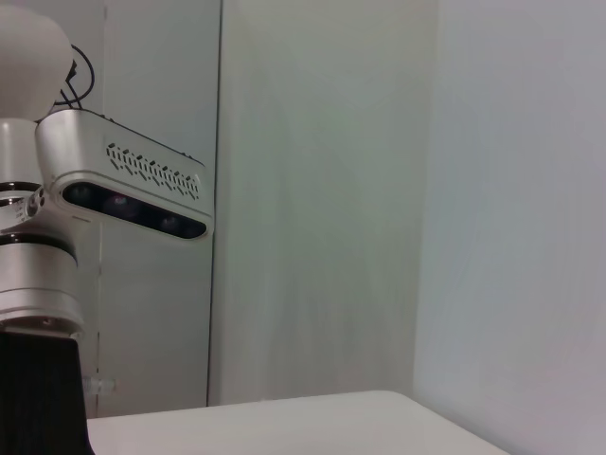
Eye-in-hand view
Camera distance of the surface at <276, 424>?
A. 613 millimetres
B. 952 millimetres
A. 613 millimetres

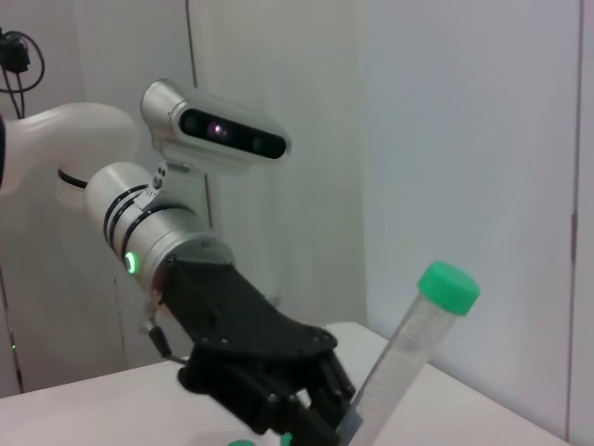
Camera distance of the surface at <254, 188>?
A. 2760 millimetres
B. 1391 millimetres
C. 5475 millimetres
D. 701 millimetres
B. 1391 millimetres

